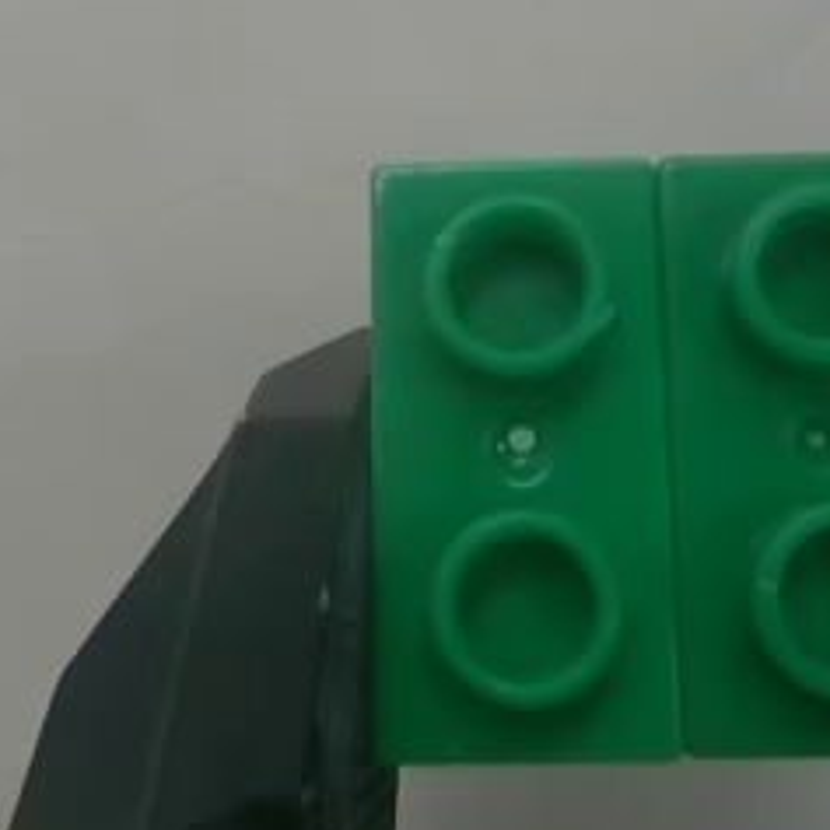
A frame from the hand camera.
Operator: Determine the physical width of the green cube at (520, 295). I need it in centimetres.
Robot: 1.6 centimetres
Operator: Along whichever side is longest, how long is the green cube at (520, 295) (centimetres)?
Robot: 3.3 centimetres
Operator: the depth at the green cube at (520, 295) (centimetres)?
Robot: 7.9 centimetres
